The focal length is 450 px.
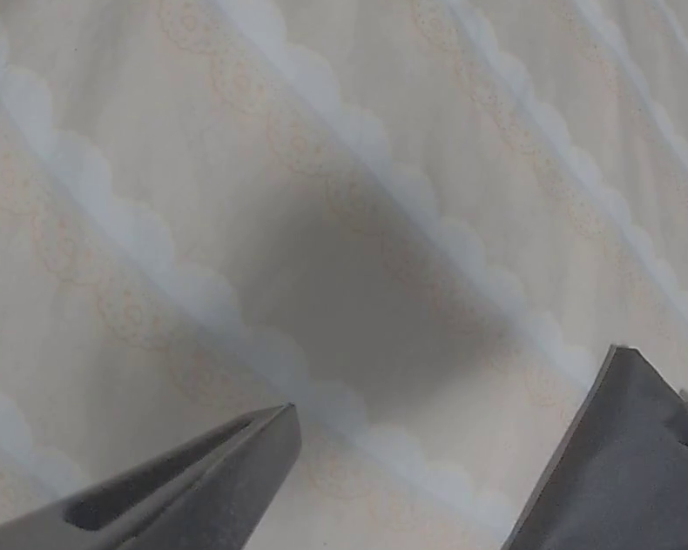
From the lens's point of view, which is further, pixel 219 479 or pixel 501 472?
pixel 501 472

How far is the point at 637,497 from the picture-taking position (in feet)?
0.567

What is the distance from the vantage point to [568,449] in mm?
183

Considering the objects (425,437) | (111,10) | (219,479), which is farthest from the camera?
(425,437)

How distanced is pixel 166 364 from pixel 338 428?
60 mm

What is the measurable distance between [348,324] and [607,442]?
128 millimetres

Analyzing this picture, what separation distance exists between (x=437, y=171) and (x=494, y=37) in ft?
0.231

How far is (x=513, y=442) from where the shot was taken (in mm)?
182

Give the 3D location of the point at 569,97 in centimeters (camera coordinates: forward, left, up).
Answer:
(18.6, -10.4, 8.5)

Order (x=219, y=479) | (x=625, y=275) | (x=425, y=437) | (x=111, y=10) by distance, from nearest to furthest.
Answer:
(x=219, y=479), (x=111, y=10), (x=425, y=437), (x=625, y=275)

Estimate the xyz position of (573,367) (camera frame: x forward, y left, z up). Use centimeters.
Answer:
(19.1, -10.2, -4.6)

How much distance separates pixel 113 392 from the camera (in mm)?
142

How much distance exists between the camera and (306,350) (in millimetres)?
159

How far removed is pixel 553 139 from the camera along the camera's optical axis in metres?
0.184

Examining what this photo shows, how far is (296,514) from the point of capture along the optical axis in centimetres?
15.8

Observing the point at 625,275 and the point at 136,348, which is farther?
the point at 625,275

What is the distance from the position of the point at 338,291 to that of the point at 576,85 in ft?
0.498

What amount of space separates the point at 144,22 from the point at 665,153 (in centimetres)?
26.2

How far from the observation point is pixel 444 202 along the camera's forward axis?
0.560 ft

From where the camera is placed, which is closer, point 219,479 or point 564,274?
point 219,479

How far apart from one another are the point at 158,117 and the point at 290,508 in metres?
0.135

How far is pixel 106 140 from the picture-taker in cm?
13.9

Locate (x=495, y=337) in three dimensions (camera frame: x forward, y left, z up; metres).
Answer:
(0.178, -0.060, -0.027)
